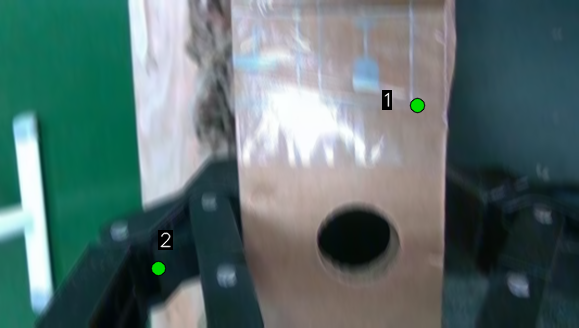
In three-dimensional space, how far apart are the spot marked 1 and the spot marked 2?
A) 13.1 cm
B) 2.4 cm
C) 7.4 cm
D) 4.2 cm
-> C
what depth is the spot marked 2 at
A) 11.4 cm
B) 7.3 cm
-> A
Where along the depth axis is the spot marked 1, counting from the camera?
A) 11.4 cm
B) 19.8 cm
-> A
